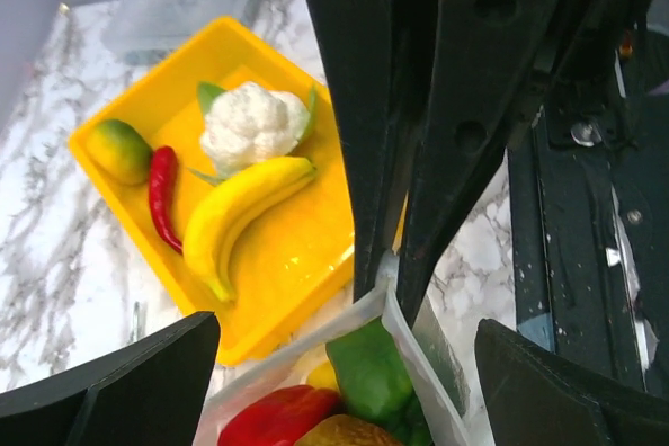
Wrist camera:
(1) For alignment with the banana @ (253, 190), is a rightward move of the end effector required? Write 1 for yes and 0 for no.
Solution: 0
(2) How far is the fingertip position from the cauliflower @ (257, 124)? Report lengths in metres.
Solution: 0.339
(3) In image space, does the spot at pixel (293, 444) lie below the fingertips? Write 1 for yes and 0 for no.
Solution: 1
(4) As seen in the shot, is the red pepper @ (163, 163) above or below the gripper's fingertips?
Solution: above
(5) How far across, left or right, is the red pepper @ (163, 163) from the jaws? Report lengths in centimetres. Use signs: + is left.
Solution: 22.0
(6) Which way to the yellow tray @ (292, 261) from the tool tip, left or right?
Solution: left
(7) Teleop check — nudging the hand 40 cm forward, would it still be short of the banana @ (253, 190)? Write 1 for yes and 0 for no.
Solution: 0
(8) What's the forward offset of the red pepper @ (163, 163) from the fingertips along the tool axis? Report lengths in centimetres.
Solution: 34.1
